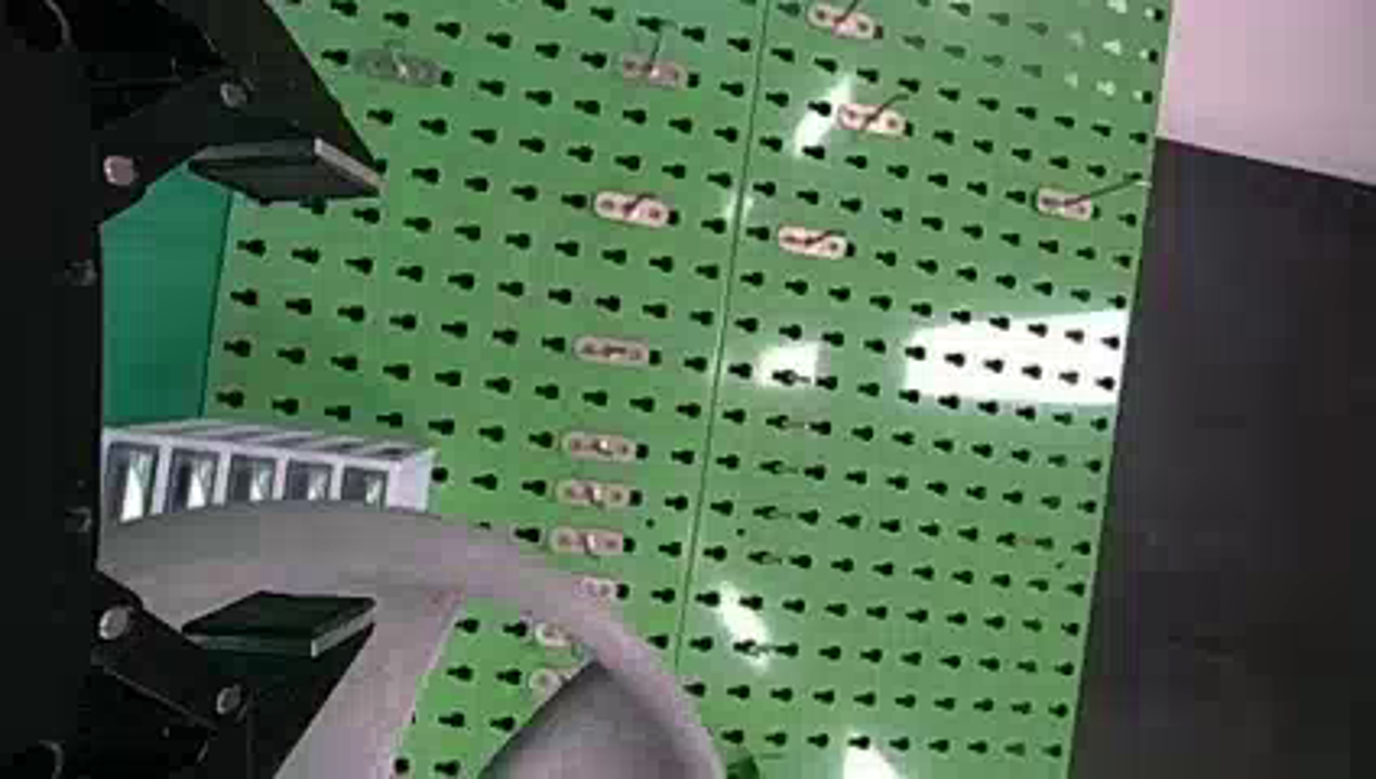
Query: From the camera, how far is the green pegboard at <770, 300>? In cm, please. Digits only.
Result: 74.5
